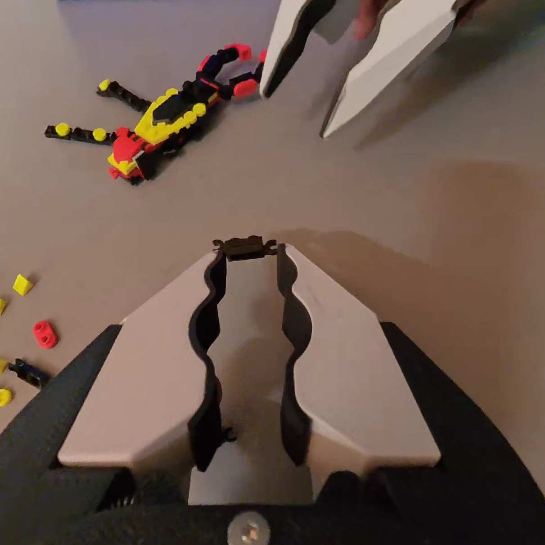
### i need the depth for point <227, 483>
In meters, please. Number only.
0.149

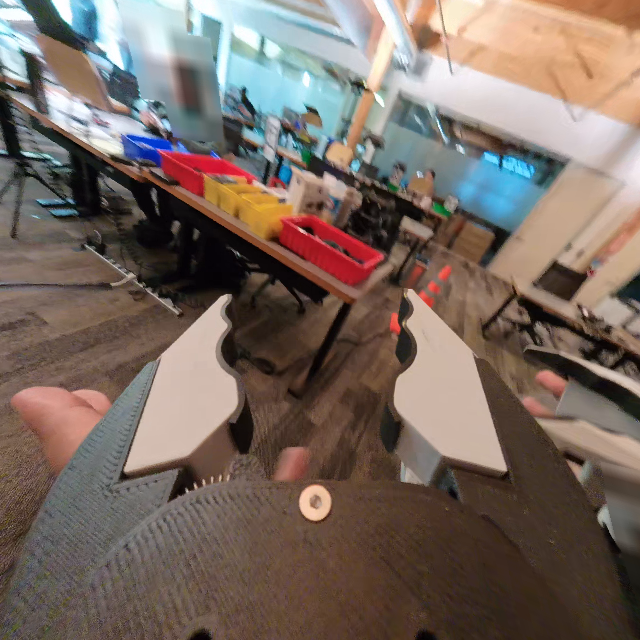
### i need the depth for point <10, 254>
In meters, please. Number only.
1.592

